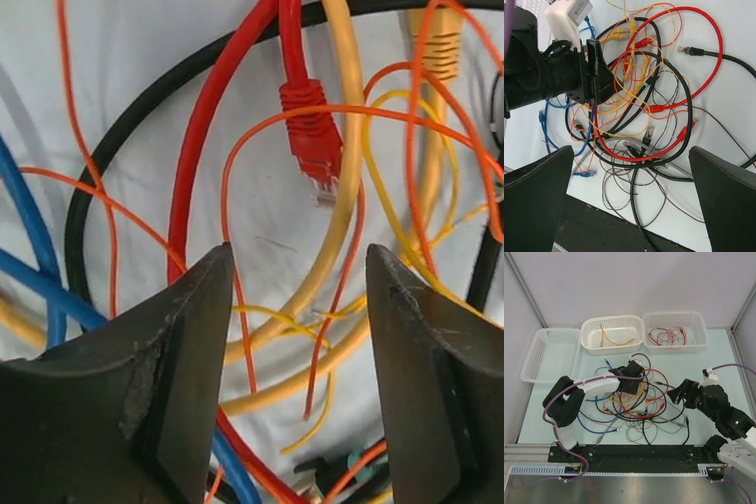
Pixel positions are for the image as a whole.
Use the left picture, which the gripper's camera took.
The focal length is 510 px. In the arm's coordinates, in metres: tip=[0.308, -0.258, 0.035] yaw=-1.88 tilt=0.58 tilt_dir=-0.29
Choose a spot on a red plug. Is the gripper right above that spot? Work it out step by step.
Red plug: pixel (312, 140)
Going straight down, the gripper lands at: (300, 230)
Gap right in the picture ≈ 0.005 m
Gap up in the picture ≈ 0.034 m
Picture right, in the arm's axes = (cos(yaw), sin(yaw)) = (cos(-1.88), sin(-1.88)) = (-0.304, -0.953)
Picture up, in the arm's axes = (-sin(yaw), cos(yaw)) = (0.953, -0.304)
Move = gap right · picture right + gap up · picture up = 0.005 · (-0.304, -0.953) + 0.034 · (0.953, -0.304) = (0.031, -0.015) m
Target = tip + move = (0.308, -0.258) + (0.031, -0.015) = (0.339, -0.273) m
Length of the move = √(0.031² + (-0.015)²) = 0.034 m
Lined up (within 0.02 m)? 0.034 ≥ 0.02, so no
